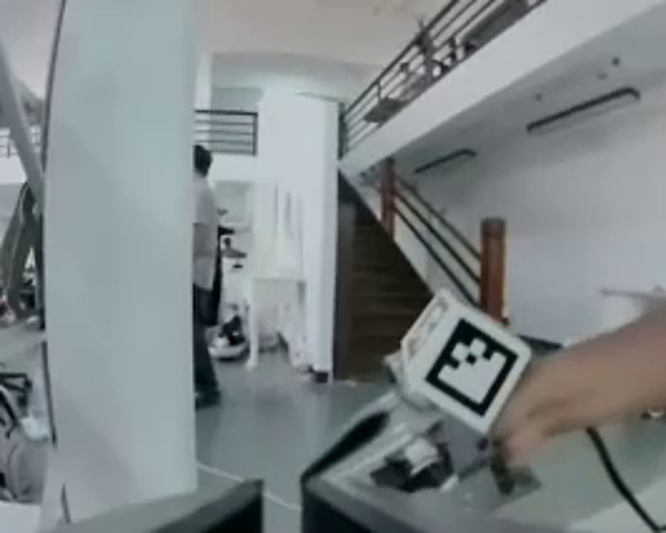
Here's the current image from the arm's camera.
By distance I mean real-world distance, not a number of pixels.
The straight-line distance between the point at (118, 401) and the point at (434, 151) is 5.16m.
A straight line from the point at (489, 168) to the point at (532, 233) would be 1.06m long.
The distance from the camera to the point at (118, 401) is 0.51m.
